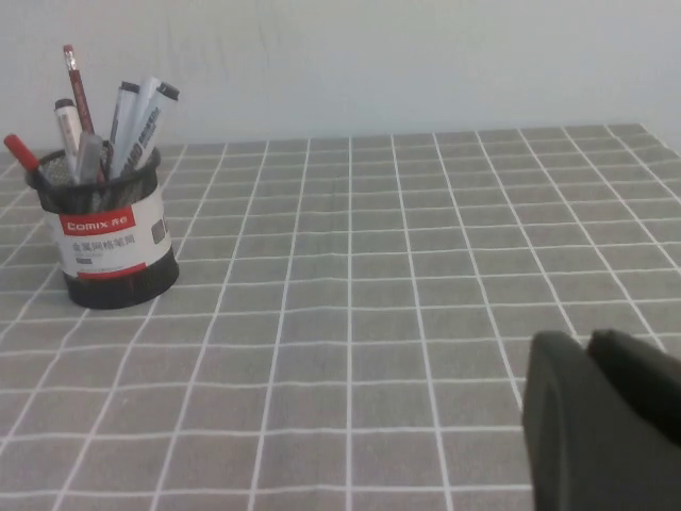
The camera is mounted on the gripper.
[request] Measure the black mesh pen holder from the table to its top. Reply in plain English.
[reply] I'd say 9.8cm.
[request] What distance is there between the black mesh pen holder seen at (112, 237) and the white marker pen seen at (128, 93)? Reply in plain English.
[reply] Looks like 10.9cm.
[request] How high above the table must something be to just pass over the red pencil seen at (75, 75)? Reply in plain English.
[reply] It reaches 16.6cm.
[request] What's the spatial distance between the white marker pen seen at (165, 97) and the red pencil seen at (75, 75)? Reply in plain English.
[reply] They're about 7.9cm apart.
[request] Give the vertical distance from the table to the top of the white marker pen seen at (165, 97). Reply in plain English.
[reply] Its top is 14.1cm up.
